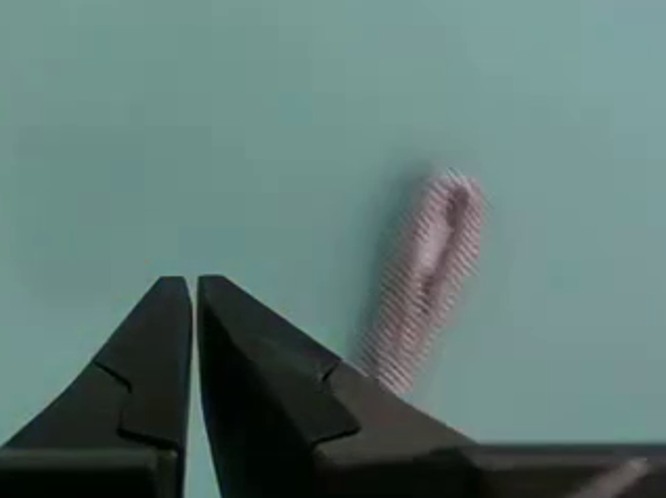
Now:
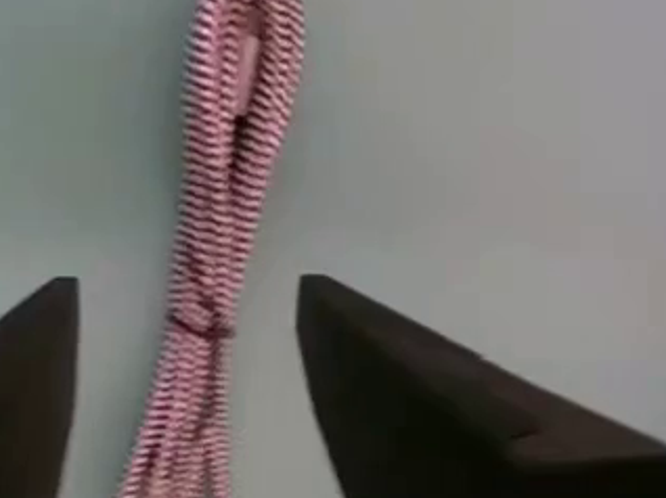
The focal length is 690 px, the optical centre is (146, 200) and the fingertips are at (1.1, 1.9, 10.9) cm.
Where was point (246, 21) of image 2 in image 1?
[447, 214]
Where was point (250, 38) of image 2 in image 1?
[447, 226]
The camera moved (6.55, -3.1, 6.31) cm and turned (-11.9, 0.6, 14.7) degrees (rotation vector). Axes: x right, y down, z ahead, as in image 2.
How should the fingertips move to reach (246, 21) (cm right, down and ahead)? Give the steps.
In image 1: (447, 214)
Lens distortion: small
With the camera's turn undone = (447, 214) rotated by (11.9, -0.6, -14.7) degrees = (422, -8)
Parallax in x = 422 - 246 = 176 px
Pixels from centre = 422 - 146 = 276 px
Depth = (focal length × move right - pixels from centre × move ahead) / parallax = (690 × 6.55 - 276 × 6.31) / 176 = (4519.5 - 1741.56) / 176 = 2777.94 / 176 = 15.8 cm
Right of the camera = (x - centre x) × depth / focal length = (246 - 146) × 15.8 / 690 = 2.3 cm
Down from the camera = (y - centre y) × depth / focal length = (21 - 200) × 15.8 / 690 = -4.1 cm
From the fingertips = (right, down, depth) - fingertips = (2.3, -4.1, 15.8) - (1.1, 1.9, 10.9) = (1.2, -6.0, 4.9) cm
Between the fingers? no
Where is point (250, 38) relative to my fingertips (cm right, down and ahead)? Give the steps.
In image 1: (447, 226)
Lens distortion: small
With the camera's turn undone = (447, 226) rotated by (11.9, -0.6, -14.7) degrees = (424, 5)
Parallax in x = 424 - 250 = 174 px
Pixels from centre = 424 - 146 = 278 px
Depth = (focal length × move right - pixels from centre × move ahead) / parallax = (690 × 6.55 - 278 × 6.31) / 174 = (4519.5 - 1754.18) / 174 = 2765.32 / 174 = 15.9 cm
Right of the camera = (x - centre x) × depth / focal length = (250 - 146) × 15.9 / 690 = 2.4 cm
Down from the camera = (y - centre y) × depth / focal length = (38 - 200) × 15.9 / 690 = -3.7 cm
From the fingertips = (right, down, depth) - fingertips = (2.4, -3.7, 15.9) - (1.1, 1.9, 10.9) = (1.3, -5.6, 5.0) cm
Between the fingers? no
